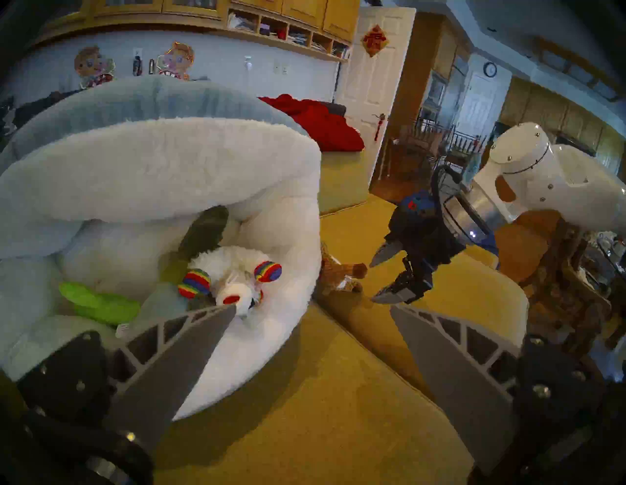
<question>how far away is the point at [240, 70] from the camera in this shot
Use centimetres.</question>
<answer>179.4 centimetres.</answer>
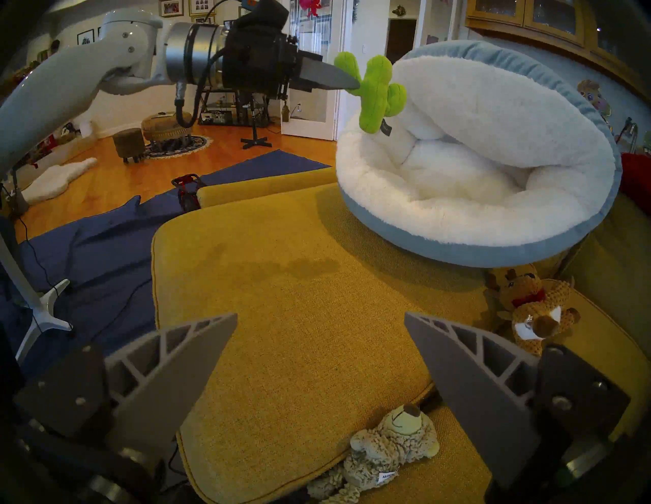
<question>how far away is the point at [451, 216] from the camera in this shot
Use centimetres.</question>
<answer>33.7 centimetres.</answer>
